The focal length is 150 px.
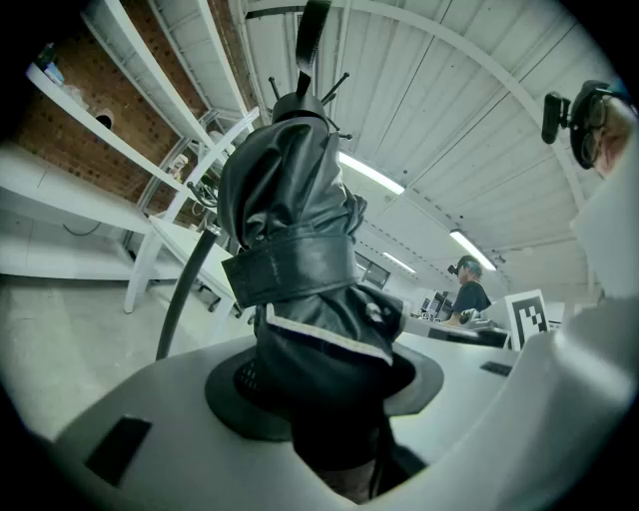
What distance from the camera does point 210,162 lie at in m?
1.002

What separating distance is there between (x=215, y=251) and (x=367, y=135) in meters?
2.275

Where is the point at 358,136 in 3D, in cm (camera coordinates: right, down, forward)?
(52.7, -169.0, 179.7)

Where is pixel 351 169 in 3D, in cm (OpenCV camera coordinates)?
(55.5, -158.5, 255.2)

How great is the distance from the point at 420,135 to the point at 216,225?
2.172 meters

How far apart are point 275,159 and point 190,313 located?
1779mm

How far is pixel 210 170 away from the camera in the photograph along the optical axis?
158.4 centimetres

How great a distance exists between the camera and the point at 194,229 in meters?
1.280

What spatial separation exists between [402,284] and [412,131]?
15.224 ft

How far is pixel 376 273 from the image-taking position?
4.896 meters

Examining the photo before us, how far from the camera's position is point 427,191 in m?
1.990

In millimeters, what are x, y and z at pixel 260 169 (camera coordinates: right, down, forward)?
(-43, -59, 92)

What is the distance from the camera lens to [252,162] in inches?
3.59

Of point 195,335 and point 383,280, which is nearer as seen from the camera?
point 195,335

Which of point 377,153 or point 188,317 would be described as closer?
point 188,317

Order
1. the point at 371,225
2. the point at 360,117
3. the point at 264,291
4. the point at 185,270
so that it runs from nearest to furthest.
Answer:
the point at 264,291, the point at 185,270, the point at 360,117, the point at 371,225

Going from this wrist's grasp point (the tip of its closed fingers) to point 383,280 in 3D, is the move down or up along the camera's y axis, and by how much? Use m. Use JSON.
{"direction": "down", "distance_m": 0.844}

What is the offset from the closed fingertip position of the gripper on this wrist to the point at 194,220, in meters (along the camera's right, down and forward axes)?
(-1.864, -0.556, 1.674)

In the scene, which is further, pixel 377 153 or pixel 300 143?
pixel 377 153

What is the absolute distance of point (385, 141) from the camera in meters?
1.649

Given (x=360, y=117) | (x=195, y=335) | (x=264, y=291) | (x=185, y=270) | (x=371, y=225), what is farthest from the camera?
(x=371, y=225)

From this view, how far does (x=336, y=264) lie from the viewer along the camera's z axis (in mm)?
94

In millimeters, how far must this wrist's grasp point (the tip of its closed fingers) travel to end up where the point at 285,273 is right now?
57

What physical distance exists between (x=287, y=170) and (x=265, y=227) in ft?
0.136

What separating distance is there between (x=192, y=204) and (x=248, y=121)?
1345mm

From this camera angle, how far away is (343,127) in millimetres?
1758

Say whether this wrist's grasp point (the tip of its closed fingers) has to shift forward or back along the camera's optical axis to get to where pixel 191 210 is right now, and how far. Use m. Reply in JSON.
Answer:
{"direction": "forward", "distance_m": 1.550}
